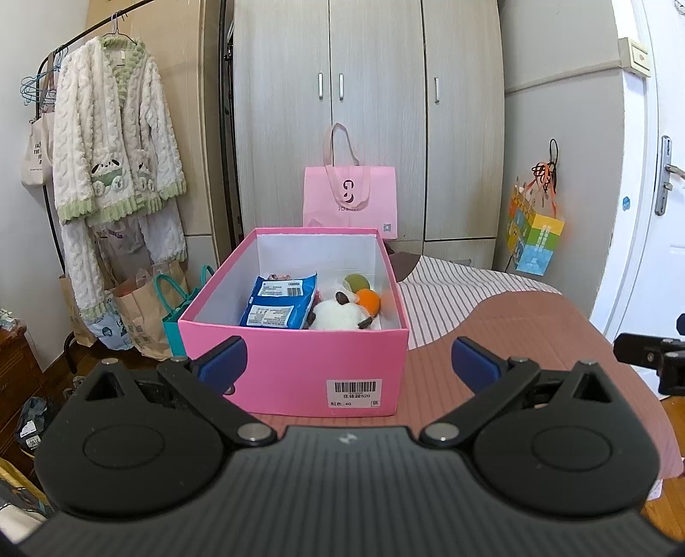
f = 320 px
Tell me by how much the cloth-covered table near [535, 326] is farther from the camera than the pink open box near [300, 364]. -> 0.149 m.
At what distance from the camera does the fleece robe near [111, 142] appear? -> 0.632 m.
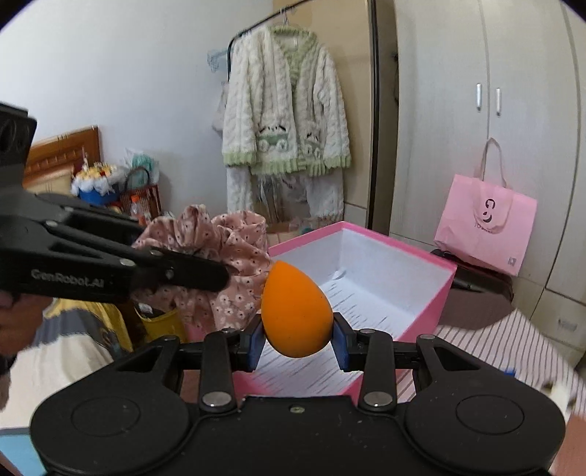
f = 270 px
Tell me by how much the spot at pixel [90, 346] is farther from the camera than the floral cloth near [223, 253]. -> 0.346 m.
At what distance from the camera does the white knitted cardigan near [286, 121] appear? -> 0.824 m.
